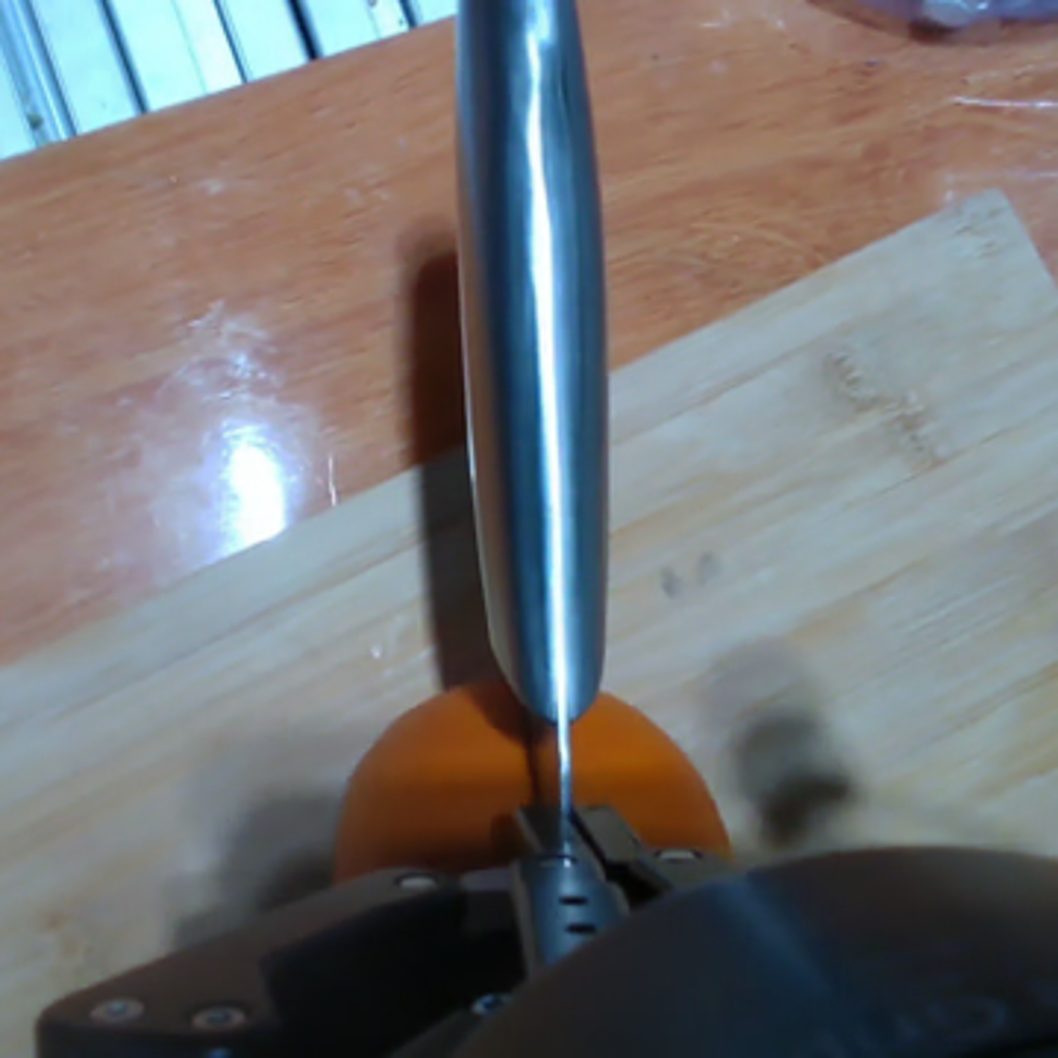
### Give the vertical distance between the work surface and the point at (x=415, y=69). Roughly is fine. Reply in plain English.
It's 0 inches up.

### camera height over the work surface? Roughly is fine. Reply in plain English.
The camera is at 13 inches.

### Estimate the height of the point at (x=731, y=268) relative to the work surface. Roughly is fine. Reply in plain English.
It's 0 inches up.

